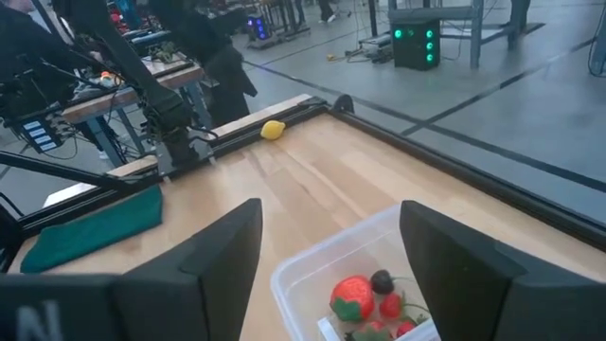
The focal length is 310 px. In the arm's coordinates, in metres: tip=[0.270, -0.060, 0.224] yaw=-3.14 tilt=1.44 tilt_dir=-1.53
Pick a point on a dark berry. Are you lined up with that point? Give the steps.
Dark berry: pixel (383, 280)
Spot straight below the gripper: below the image
Gap right in the image ≈ 0.025 m
Gap up in the image ≈ 0.151 m
Image right, in the arm's axes = (cos(yaw), sin(yaw)) = (cos(-3.14), sin(-3.14)) = (-1.000, -0.002)
Image up, in the arm's axes = (-sin(yaw), cos(yaw)) = (0.002, -1.000)
Move = gap right * image right + gap up * image up = 0.025 * (-1.000, -0.002) + 0.151 * (0.002, -1.000) = (-0.025, -0.151) m
Target = tip + move = (0.270, -0.060) + (-0.025, -0.151) = (0.245, -0.211) m
Distance to move = sqrt((-0.025)^2 + (-0.151)^2) = 0.153 m
Lined up (within 0.02 m)? 0.153 >= 0.02, so no
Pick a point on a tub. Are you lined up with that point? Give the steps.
Tub: pixel (317, 277)
Spot straight below the gripper: below the image
Gap right in the image ≈ -0.041 m
Gap up in the image ≈ 0.136 m
Image right, in the arm's axes = (cos(yaw), sin(yaw)) = (cos(-3.14), sin(-3.14)) = (-1.000, -0.002)
Image up, in the arm's axes = (-sin(yaw), cos(yaw)) = (0.002, -1.000)
Move = gap right * image right + gap up * image up = -0.041 * (-1.000, -0.002) + 0.136 * (0.002, -1.000) = (0.041, -0.136) m
Target = tip + move = (0.270, -0.060) + (0.041, -0.136) = (0.311, -0.196) m
Distance to move = sqrt(0.041^2 + (-0.136)^2) = 0.142 m
Lined up (within 0.02 m)? 0.142 >= 0.02, so no
